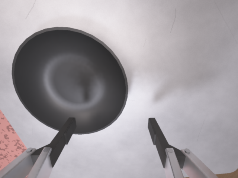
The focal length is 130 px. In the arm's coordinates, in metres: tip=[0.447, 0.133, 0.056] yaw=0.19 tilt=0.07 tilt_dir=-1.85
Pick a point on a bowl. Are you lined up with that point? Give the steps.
Bowl: at (70, 80)
Where the gripper would land: (113, 111)
Error right in the image ≈ -0.065 m
Error up in the image ≈ 0.043 m
Image right, in the arm's axes = (cos(yaw), sin(yaw)) = (cos(0.19), sin(0.19)) = (0.982, 0.189)
Image up, in the arm's axes = (-sin(yaw), cos(yaw)) = (-0.189, 0.982)
Move = error right × image right + error up × image up = -0.065 × (0.982, 0.189) + 0.043 × (-0.189, 0.982) = (-0.072, 0.030) m
Target = tip + move = (0.447, 0.133) + (-0.072, 0.030) = (0.375, 0.163) m
Distance to move = √((-0.072)² + 0.030²) = 0.078 m
Lined up (within 0.02 m)? 0.078 ≥ 0.02, so no
